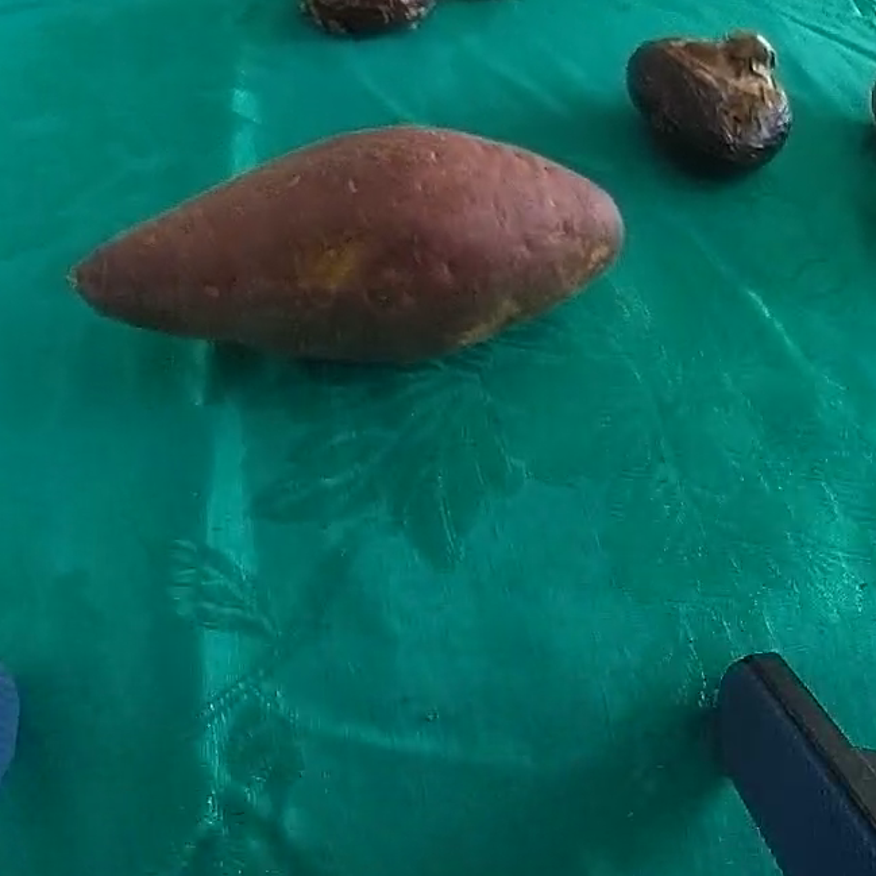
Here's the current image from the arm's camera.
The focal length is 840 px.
1. Which horizontal direction in the frame leads the large sweet potato at <354, 259> to the dark wrinkled fruit at <712, 100>?
[a] left
[b] right
[b]
2. With the gripper camera view in mind, would the large sweet potato at <354, 259> be wider than 9 centimeters?
[a] No
[b] Yes
[a]
3. Picture-wise, is the dark wrinkled fruit at <712, 100> up or down from the large sweet potato at <354, 259>?
[a] down
[b] up
[b]
